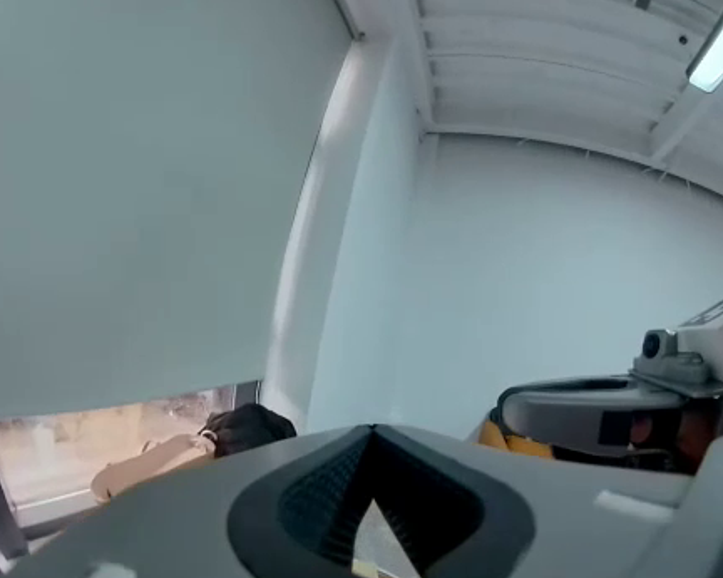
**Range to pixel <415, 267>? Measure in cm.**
184.4 centimeters

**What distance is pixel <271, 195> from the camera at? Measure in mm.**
825 millimeters

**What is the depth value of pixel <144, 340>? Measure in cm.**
47.3 centimeters

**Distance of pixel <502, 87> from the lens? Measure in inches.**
56.3 inches

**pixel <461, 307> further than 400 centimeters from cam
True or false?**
false

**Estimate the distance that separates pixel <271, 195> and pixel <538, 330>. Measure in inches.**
71.9 inches

